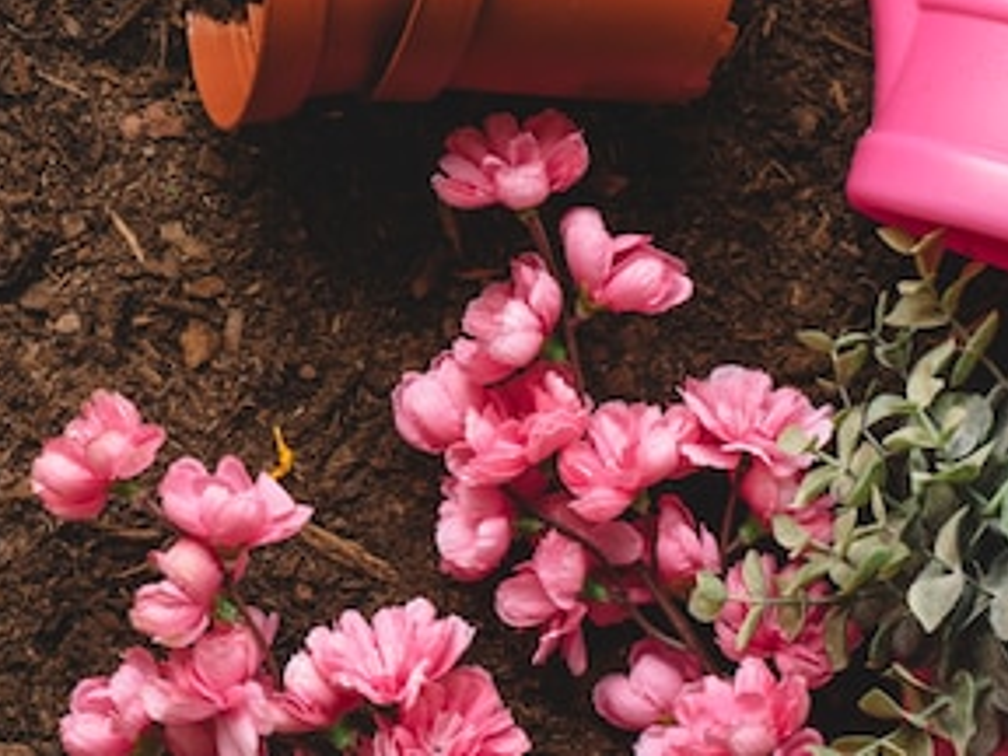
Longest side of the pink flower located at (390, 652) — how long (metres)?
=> Around 0.042 meters
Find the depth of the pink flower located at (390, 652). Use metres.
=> Around 0.846 meters
